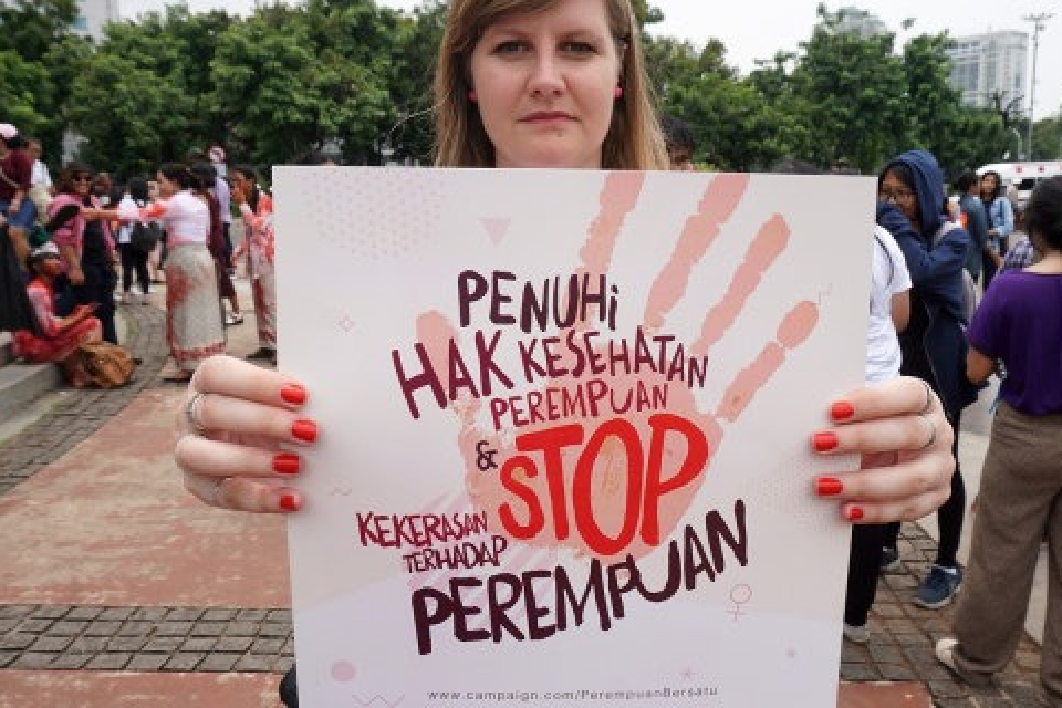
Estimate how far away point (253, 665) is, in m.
3.02
